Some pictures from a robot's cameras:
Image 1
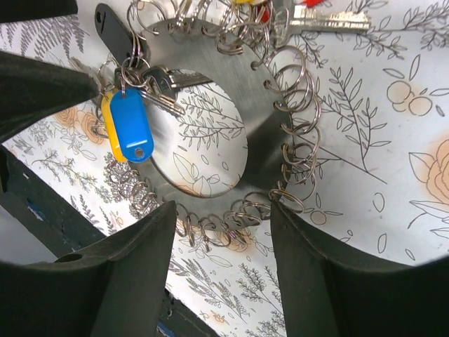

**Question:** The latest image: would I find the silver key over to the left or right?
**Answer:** right

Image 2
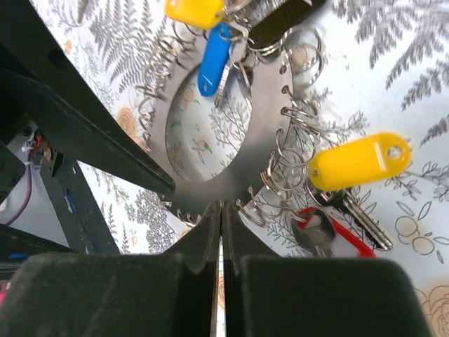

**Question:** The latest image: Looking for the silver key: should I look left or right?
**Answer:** right

